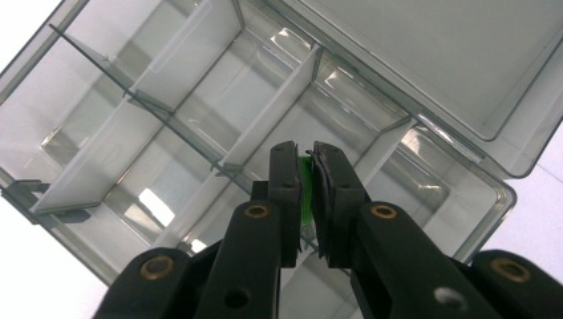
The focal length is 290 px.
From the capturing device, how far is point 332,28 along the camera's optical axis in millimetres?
157

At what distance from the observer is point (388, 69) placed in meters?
0.15

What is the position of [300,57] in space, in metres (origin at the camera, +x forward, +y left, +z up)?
(0.156, -0.011, 0.055)

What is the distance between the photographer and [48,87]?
0.16m

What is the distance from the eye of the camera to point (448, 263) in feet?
0.18

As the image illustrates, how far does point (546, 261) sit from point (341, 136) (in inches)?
4.78

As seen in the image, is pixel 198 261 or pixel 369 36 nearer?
pixel 198 261

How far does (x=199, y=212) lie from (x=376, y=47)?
12.6cm

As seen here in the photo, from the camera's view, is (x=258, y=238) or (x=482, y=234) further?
(x=482, y=234)

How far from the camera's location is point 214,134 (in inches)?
6.13

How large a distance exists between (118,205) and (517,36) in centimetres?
23.2

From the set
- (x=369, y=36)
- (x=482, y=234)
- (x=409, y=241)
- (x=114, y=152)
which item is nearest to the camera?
(x=409, y=241)

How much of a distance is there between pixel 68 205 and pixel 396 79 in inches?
6.83

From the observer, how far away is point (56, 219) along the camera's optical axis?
0.12m

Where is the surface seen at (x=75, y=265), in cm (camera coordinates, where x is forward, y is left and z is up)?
(15.7, 11.3, -5.8)

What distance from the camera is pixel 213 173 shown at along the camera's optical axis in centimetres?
11.3

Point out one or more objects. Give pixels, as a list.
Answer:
- dividers (266, 125)

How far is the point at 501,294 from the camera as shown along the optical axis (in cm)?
5.2
